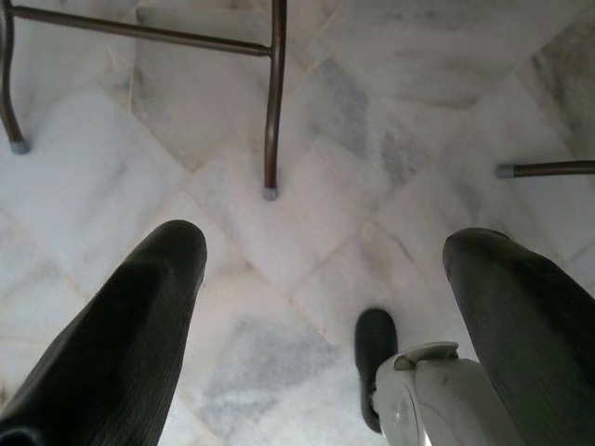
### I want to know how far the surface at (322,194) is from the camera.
Its depth is about 65.5 centimeters.

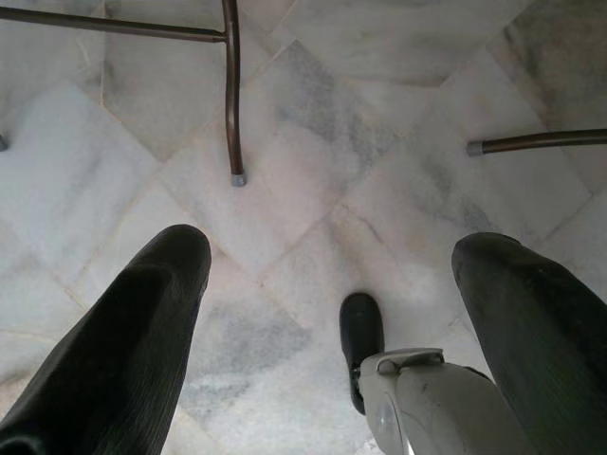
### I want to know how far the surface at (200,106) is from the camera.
Its depth is about 68.4 centimeters.

